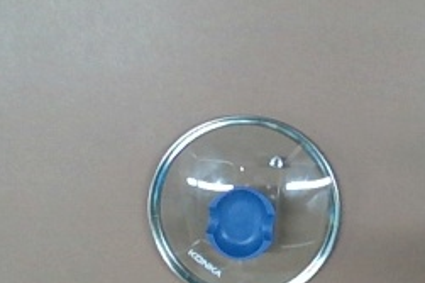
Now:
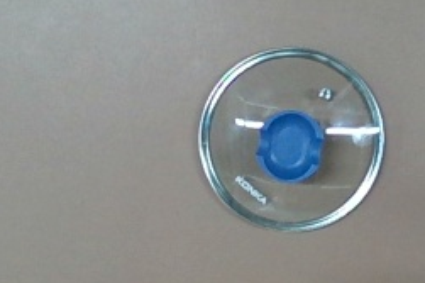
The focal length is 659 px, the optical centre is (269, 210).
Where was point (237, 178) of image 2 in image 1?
[190, 251]
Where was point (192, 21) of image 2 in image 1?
[135, 90]
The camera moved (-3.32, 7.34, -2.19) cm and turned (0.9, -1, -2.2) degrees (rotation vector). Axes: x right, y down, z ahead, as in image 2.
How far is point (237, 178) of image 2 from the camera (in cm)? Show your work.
In image 1: (190, 251)
Lens distortion: small
Without the rotation = (190, 251) rotated by (-0.9, 1, 2.2) degrees = (200, 258)
Shift in y = 258 - 178 = 80 px
Pixels from centre = 258 - 210 = 48 px
Depth = (focal length * move down - pixels from centre * move ahead) / shift = (659 * 7.34 - 48 * (-2.19)) / 80 = (4837.06 - (-105.12)) / 80 = 4942.18 / 80 = 61.8 cm
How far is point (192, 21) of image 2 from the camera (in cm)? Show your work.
In image 1: (135, 90)
Lens distortion: small
Without the rotation = (135, 90) rotated by (-0.9, 1, 2.2) degrees = (152, 96)
Shift in y = 96 - 21 = 75 px
Pixels from centre = 96 - 210 = -114 px
Depth = (focal length * move down - pixels from centre * move ahead) / shift = (659 * 7.34 - (-114) * (-2.19)) / 75 = (4837.06 - 249.66) / 75 = 4587.4 / 75 = 61.2 cm
